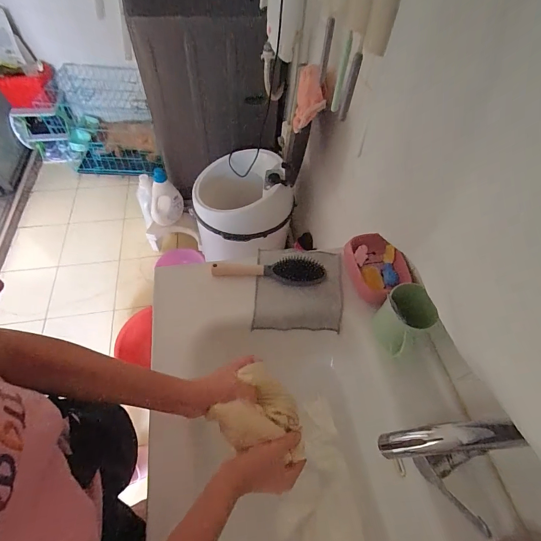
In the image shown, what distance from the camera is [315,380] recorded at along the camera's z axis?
0.610m

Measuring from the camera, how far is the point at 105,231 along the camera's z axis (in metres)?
1.755

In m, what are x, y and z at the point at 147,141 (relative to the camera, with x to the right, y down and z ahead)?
(-0.745, -0.783, 1.851)

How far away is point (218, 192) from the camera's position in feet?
4.326

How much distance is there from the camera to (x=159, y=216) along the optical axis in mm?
1518

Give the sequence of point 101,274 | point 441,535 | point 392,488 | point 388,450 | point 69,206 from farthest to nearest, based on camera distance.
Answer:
point 69,206, point 101,274, point 392,488, point 441,535, point 388,450

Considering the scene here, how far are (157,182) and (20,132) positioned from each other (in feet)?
3.588

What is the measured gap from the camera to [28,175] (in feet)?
5.944

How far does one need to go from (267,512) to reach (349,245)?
507mm

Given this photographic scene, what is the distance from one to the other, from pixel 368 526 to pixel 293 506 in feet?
0.399

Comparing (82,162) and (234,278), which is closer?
(234,278)

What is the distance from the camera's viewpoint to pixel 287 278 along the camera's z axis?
0.615 meters

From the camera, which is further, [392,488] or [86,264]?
[86,264]

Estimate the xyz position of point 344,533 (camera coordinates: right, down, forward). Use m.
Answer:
(0.118, 0.420, 0.486)

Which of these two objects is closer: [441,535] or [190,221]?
[441,535]

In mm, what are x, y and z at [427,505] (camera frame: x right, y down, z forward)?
(243, 365, 473)

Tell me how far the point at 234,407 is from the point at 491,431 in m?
0.280

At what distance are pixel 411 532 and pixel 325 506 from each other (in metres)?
0.131

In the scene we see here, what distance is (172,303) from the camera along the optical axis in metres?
0.633

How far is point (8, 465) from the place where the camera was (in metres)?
0.224

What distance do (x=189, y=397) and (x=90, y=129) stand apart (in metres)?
1.913

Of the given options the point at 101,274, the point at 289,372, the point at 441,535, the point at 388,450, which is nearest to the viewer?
the point at 388,450

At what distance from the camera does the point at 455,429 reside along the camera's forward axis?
0.271 metres
